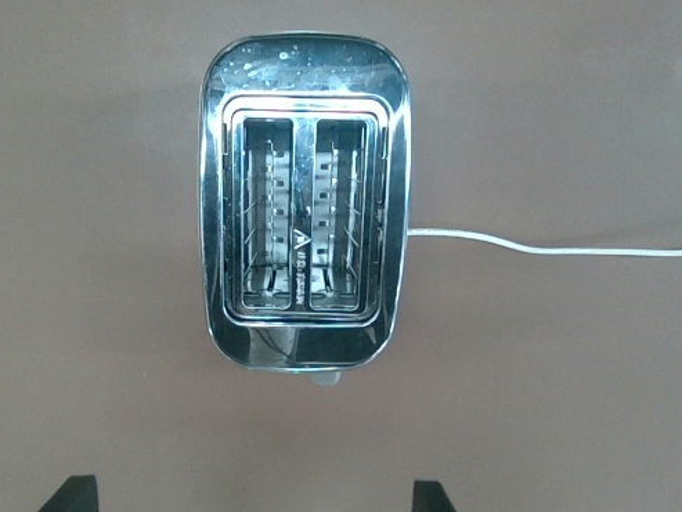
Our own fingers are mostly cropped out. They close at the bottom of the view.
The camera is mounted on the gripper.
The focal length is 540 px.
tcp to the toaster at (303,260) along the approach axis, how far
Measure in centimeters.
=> 24.7
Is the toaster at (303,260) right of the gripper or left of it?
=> right
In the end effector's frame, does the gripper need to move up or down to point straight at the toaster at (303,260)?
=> up
